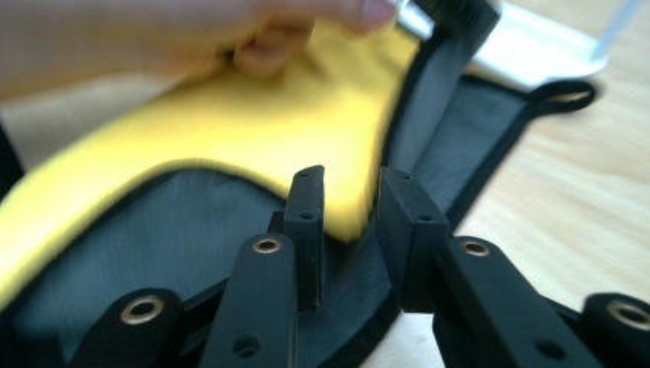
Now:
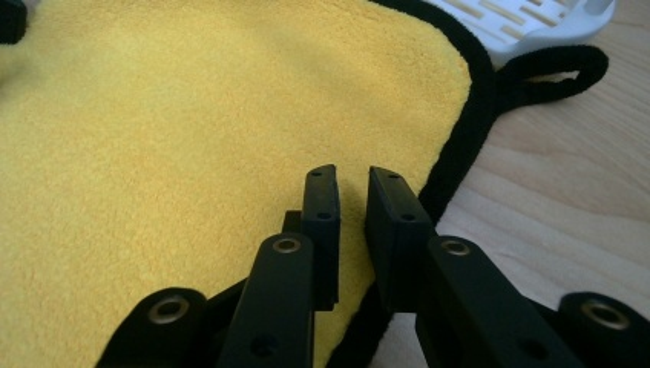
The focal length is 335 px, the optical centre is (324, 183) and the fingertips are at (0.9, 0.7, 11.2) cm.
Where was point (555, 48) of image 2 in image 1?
[565, 81]
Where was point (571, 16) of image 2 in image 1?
[577, 63]
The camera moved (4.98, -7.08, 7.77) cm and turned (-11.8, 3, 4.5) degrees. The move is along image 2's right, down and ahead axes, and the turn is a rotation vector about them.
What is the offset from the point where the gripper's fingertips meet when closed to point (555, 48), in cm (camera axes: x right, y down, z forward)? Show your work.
In image 1: (565, 81)
Lens distortion: small
With the camera's turn undone = (565, 81) rotated by (11.8, -3, -4.5) degrees = (549, -15)
Parallax in y = -15 - 48 = -63 px
Pixels from centre = -15 - 183 = -198 px
Depth = (focal length × move down - pixels from centre × move ahead) / parallax = (335 × (-7.08) - (-198) × 7.77) / (-63) = (-2371.8 - (-1538.46)) / (-63) = -833.34 / (-63) = 13.2 cm
Right of the camera = (x - centre x) × depth / focal length = (555 - 324) × 13.2 / 335 = 9.1 cm
Down from the camera = (y - centre y) × depth / focal length = (48 - 183) × 13.2 / 335 = -5.3 cm
Offset = (right, down, depth) - fingertips = (9.1, -5.3, 13.2) - (0.9, 0.7, 11.2) = (8.2, -6.0, 2.0) cm
If I closed now, would that point be between the fingertips? no
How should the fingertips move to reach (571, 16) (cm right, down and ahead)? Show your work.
In image 1: (577, 63)
Lens distortion: small
With the camera's turn undone = (577, 63) rotated by (11.8, -3, -4.5) degrees = (562, -37)
Parallax in y = -37 - 16 = -53 px
Pixels from centre = -37 - 183 = -220 px
Depth = (focal length × move down - pixels from centre × move ahead) / parallax = (335 × (-7.08) - (-220) × 7.77) / (-53) = (-2371.8 - (-1709.4)) / (-53) = -662.4 / (-53) = 12.5 cm
Right of the camera = (x - centre x) × depth / focal length = (571 - 324) × 12.5 / 335 = 9.2 cm
Down from the camera = (y - centre y) × depth / focal length = (16 - 183) × 12.5 / 335 = -6.2 cm
Offset = (right, down, depth) - fingertips = (9.2, -6.2, 12.5) - (0.9, 0.7, 11.2) = (8.3, -6.9, 1.3) cm
If I closed now, would that point be between the fingertips? no
